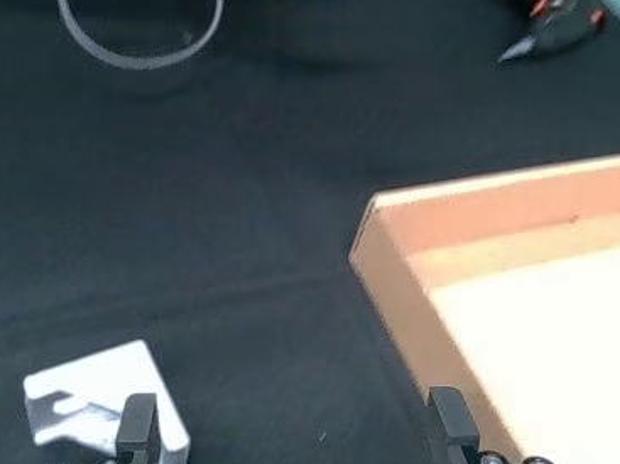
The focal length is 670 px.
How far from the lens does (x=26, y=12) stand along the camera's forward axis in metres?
0.372

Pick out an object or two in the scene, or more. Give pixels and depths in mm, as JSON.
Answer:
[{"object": "angle iron", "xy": [102, 407], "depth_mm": 205}]

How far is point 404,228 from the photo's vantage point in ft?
0.985

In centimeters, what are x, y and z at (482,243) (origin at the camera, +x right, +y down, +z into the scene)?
(8.2, 0.5, 33.2)

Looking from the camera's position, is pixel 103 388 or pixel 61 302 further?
pixel 61 302

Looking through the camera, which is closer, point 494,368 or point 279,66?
point 494,368

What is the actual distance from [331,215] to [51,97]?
0.516ft

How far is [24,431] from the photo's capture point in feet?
0.737

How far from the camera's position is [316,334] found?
0.278m

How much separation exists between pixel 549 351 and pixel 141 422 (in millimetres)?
208

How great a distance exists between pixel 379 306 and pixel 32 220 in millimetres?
154

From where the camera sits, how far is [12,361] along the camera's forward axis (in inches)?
9.39

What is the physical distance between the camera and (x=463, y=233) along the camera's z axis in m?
0.325

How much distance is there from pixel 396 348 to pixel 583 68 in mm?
287

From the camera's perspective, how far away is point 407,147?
14.56 inches

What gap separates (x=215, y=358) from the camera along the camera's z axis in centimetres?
26.0

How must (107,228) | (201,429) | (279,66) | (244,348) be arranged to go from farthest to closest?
(279,66)
(107,228)
(244,348)
(201,429)

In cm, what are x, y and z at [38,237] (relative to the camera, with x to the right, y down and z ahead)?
(-11.6, 0.2, 27.6)
